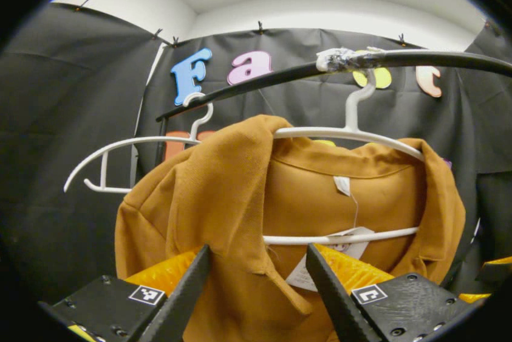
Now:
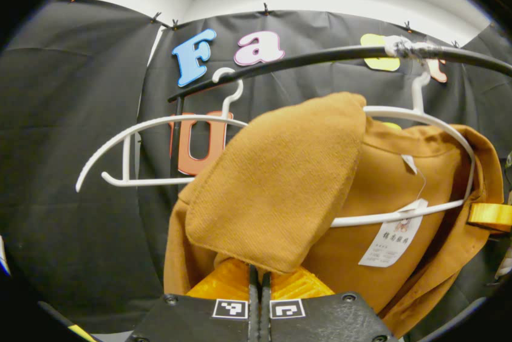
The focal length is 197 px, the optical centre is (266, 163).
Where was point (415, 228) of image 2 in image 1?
[358, 255]
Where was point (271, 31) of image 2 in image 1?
[264, 51]
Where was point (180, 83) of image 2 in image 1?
[176, 101]
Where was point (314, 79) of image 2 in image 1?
[302, 100]
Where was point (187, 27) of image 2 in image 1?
[187, 45]
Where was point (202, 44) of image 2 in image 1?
[198, 63]
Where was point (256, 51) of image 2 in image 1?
[248, 71]
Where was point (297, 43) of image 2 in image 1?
[288, 62]
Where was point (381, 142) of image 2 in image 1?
[311, 163]
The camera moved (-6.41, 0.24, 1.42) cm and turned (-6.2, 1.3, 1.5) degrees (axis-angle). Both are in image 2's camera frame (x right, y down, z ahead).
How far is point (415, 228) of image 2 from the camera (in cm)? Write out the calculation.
In image 1: (358, 255)
Lens distortion: too large to triangulate
Estimated depth ≈ 12.9 cm
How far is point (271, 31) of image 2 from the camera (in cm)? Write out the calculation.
In image 1: (264, 51)
Lens distortion: too large to triangulate
Estimated depth ≈ 67.5 cm
